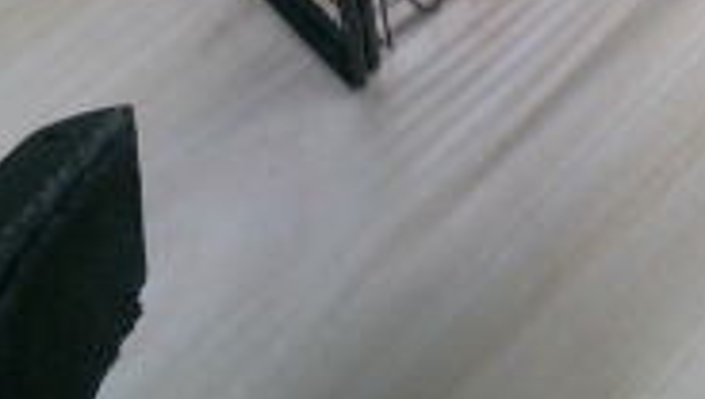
Please compute the straight-line distance between the surface at column 660, row 82 and the surface at column 28, row 74.
A) 87 mm
B) 253 mm
C) 148 mm
D) 51 mm
C
How far off is the surface at column 155, row 285 from whoever took this picture?
A) 94 mm
B) 363 mm
C) 185 mm
C
i need the depth for the surface at column 660, row 170
A) 328 mm
B) 611 mm
C) 177 mm
D) 95 mm
C
need distance the surface at column 431, row 67 to the surface at column 660, row 170
A) 24 mm
B) 36 mm
C) 55 mm
D) 16 mm
C
Now find how far the surface at column 434, row 166 is from the surface at column 155, row 285.
A) 66 mm
B) 36 mm
C) 120 mm
D) 218 mm
A
distance camera the surface at column 266, row 1
A) 198 mm
B) 73 mm
C) 326 mm
D) 120 mm
A
